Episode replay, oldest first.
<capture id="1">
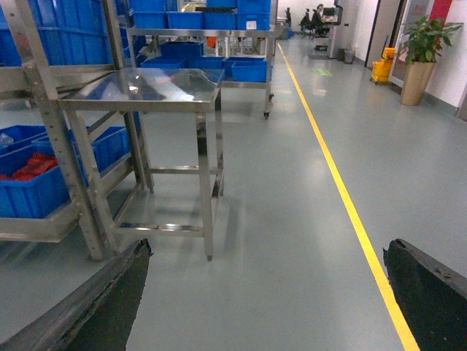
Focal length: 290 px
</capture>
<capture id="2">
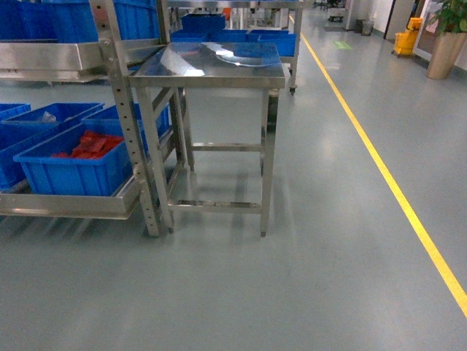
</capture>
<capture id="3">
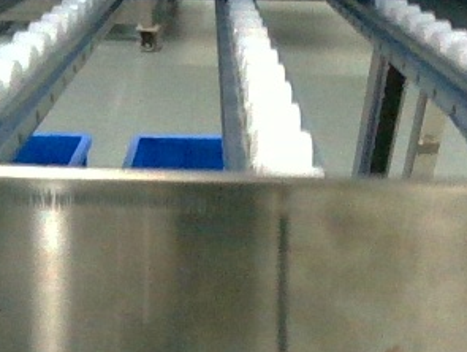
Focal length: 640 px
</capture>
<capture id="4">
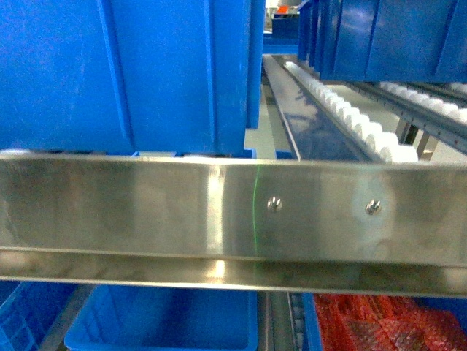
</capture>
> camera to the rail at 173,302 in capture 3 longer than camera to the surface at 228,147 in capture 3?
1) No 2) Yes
1)
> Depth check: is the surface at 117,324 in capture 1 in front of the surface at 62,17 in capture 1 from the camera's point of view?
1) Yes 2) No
1)
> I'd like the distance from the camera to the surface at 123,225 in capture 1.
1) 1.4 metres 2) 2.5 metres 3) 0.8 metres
1)
